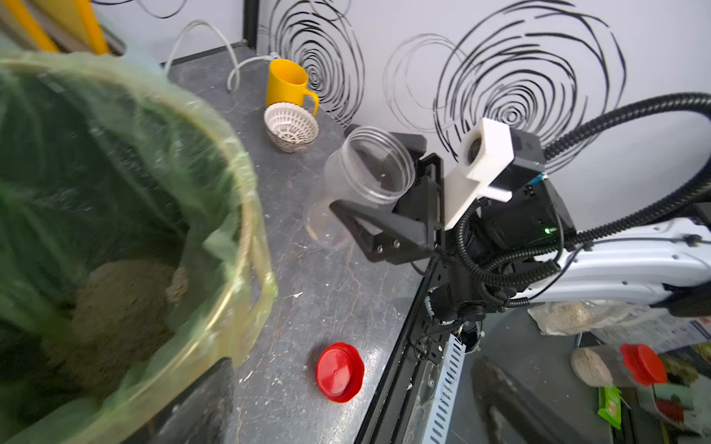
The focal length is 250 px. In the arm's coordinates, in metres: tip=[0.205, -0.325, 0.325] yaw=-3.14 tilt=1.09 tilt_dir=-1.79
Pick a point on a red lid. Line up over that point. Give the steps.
Red lid: at (339, 369)
Going straight down, the gripper lands at: (265, 387)
Offset right in the image ≈ 0.106 m
Offset up in the image ≈ 0.024 m
Image right, in the arm's axes = (cos(yaw), sin(yaw)) = (cos(-3.14), sin(-3.14)) = (-1.000, -0.002)
Image up, in the arm's axes = (-sin(yaw), cos(yaw)) = (0.002, -1.000)
Move = offset right · image right + offset up · image up = 0.106 · (-1.000, -0.002) + 0.024 · (0.002, -1.000) = (-0.106, -0.024) m
Target = tip + move = (0.205, -0.325) + (-0.106, -0.024) = (0.099, -0.349) m
Distance to move = √((-0.106)² + (-0.024)²) = 0.109 m
Lined up to begin with (within 0.02 m)? 0.109 ≥ 0.02, so no
